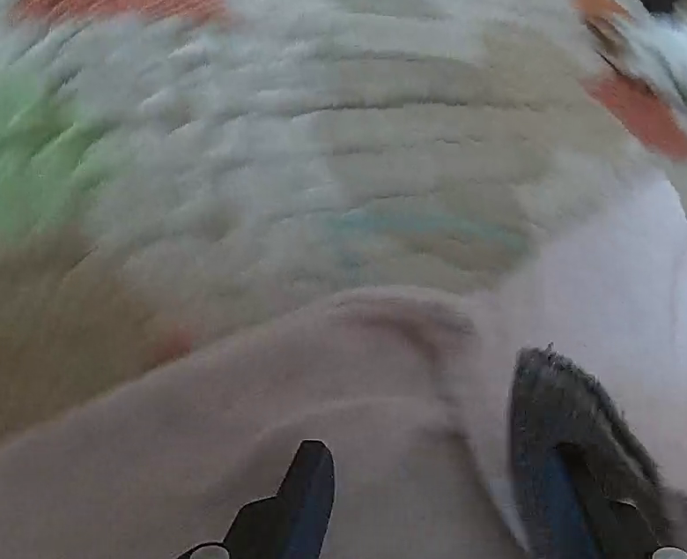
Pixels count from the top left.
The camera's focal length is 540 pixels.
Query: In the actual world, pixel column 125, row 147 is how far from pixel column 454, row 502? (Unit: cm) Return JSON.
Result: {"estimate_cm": 15}
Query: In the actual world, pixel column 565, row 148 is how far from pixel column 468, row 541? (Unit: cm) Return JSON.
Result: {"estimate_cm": 21}
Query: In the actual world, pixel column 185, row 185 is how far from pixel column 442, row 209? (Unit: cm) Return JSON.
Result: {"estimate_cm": 10}
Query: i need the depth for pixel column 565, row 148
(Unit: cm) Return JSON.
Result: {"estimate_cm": 27}
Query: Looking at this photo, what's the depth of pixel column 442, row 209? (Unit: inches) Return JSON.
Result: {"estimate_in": 8}
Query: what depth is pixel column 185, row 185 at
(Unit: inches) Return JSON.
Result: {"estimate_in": 6}
